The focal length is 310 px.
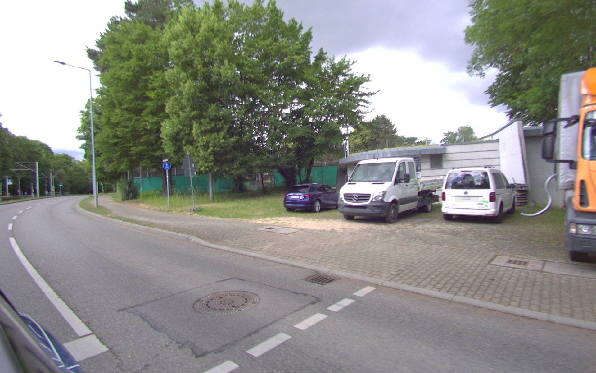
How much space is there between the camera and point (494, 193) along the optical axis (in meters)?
9.59

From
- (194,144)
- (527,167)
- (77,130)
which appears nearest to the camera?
(527,167)

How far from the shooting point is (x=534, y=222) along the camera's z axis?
9931 mm

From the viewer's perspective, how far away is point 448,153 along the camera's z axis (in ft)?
53.6

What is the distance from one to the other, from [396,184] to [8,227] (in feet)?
49.2

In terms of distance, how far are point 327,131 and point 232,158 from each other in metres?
6.53

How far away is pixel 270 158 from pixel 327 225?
447 inches

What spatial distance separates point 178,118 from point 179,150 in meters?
1.88

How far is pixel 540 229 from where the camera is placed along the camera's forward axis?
875 cm

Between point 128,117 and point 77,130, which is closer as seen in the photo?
point 128,117

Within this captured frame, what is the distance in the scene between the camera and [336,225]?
34.6 ft

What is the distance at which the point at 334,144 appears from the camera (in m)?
20.2

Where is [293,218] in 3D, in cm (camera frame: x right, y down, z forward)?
(1, 131, 1242)

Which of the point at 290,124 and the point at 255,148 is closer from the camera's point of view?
the point at 290,124

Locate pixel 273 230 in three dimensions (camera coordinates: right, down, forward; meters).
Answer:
(-0.62, 1.35, 9.50)

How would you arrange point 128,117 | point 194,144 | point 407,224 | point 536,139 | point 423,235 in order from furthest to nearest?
point 128,117, point 194,144, point 536,139, point 407,224, point 423,235

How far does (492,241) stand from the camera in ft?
24.6

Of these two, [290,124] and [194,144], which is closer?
[194,144]

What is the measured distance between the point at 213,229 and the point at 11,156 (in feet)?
321

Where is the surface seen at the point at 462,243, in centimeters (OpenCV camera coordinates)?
(400, 134, 733)

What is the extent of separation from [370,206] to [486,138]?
1127cm

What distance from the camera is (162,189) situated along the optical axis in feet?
94.9

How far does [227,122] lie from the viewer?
18892 mm
